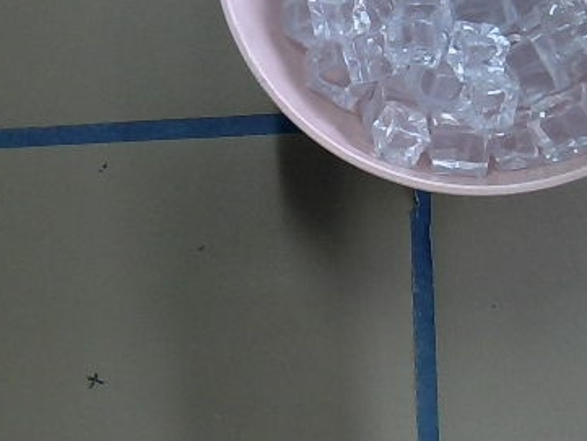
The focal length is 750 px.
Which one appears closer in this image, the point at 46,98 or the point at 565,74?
the point at 565,74

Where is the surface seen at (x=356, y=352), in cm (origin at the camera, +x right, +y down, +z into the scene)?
(3.1, 6.5, 36.8)

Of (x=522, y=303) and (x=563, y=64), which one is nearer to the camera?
(x=563, y=64)

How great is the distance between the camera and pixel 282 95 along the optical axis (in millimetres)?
288

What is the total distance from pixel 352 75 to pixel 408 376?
0.483 ft

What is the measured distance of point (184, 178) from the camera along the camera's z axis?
15.31 inches

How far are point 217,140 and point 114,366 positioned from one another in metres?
0.13

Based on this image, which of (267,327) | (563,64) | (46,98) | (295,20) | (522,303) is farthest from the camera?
(46,98)

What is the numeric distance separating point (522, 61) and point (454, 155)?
0.154 feet

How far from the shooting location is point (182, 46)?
0.39 meters

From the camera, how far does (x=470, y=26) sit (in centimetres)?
30.1

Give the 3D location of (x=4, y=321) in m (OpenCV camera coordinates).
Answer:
(-0.148, 0.052, 0.403)

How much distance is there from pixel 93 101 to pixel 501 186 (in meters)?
0.23

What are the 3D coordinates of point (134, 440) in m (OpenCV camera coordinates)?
(-0.080, 0.111, 0.386)

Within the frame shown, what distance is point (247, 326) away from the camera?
37.9 centimetres

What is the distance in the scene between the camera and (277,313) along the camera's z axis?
37.6 centimetres

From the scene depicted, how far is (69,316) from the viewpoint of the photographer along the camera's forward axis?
39.6 centimetres

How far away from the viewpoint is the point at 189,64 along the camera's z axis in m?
0.39

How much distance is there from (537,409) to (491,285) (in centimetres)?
6.3

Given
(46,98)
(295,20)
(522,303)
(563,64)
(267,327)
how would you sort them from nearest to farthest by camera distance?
(563,64) → (295,20) → (522,303) → (267,327) → (46,98)

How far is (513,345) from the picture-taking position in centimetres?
35.4

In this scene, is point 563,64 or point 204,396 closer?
point 563,64

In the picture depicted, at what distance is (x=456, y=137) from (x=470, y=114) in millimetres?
11
